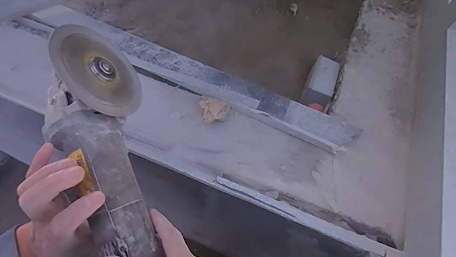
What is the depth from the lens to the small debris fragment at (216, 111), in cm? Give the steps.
Opposite edges: (200, 107), (230, 107)
Physical size across the line of sight ≈ 6.0 cm
Apparent size = 230 - 200 = 30 px
Focal length ≈ 280 px
Distance from the camera = focal length · physical size / apparent size = 280 · 6.0 / 30 = 56.0 cm
